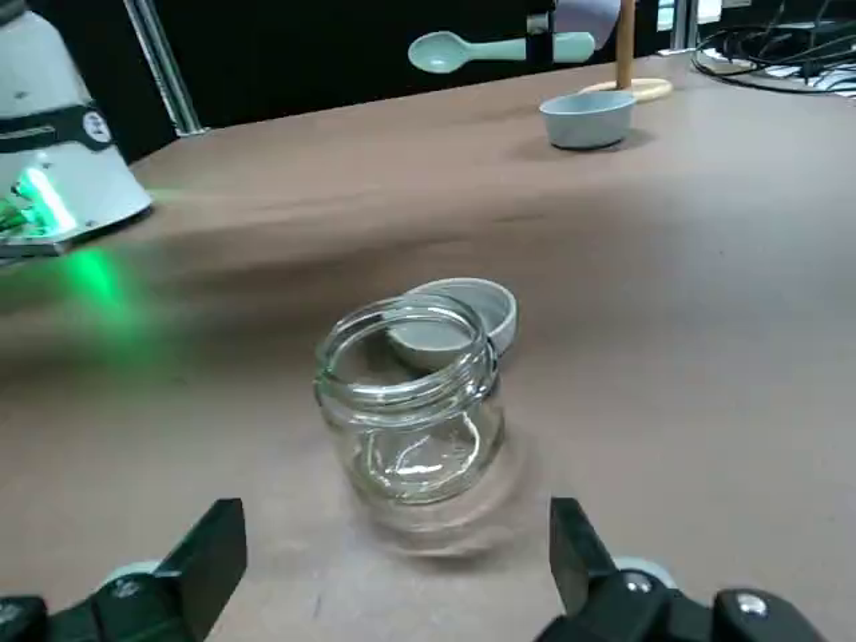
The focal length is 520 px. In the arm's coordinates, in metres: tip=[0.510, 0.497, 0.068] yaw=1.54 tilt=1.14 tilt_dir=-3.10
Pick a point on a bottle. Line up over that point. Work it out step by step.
Bottle: pixel (408, 408)
Where the gripper would land: (433, 618)
Gap right in the picture ≈ -0.004 m
Gap up in the picture ≈ 0.063 m
Picture right, in the arm's axes = (cos(yaw), sin(yaw)) = (cos(1.54), sin(1.54)) = (0.031, 1.000)
Picture up, in the arm's axes = (-sin(yaw), cos(yaw)) = (-1.000, 0.031)
Move = gap right * picture right + gap up * picture up = -0.004 * (0.031, 1.000) + 0.063 * (-1.000, 0.031) = (-0.063, -0.002) m
Goal = tip + move = (0.510, 0.497) + (-0.063, -0.002) = (0.447, 0.495) m
Length of the move = sqrt((-0.063)^2 + (-0.002)^2) = 0.063 m
Already lined up (within 0.02 m)? 0.063 >= 0.02, so no
